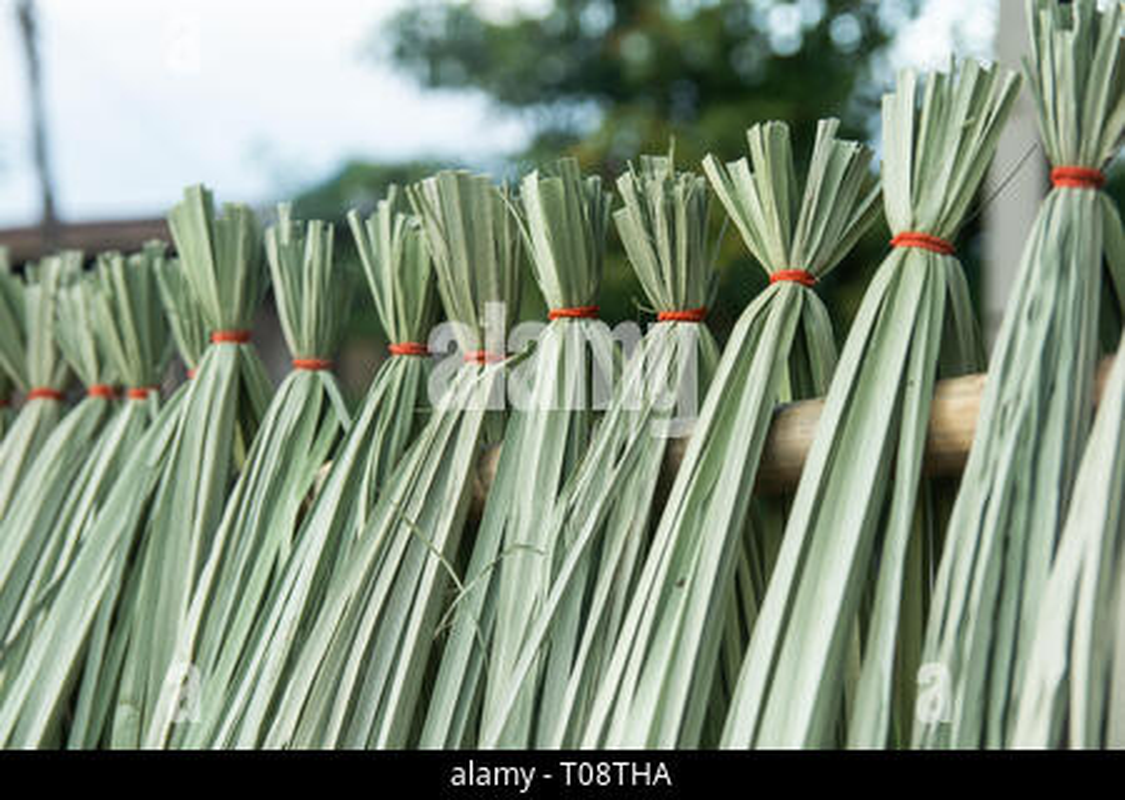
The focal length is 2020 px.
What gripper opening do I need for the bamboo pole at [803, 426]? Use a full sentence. The width of the bamboo pole at [803, 426] is 0.07 m.
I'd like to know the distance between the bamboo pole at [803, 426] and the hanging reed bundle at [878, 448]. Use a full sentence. Measured in 3D, the distance from the bamboo pole at [803, 426] to the hanging reed bundle at [878, 448] is 0.10 m.
